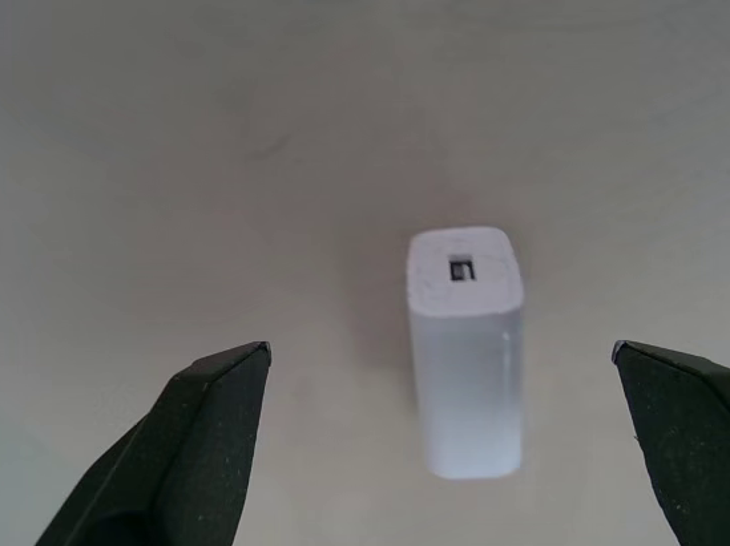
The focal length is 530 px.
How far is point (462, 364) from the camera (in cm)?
10.7
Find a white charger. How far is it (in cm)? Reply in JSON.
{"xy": [464, 350], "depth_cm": 10.5}
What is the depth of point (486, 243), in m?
0.109
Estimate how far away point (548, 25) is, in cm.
9.0
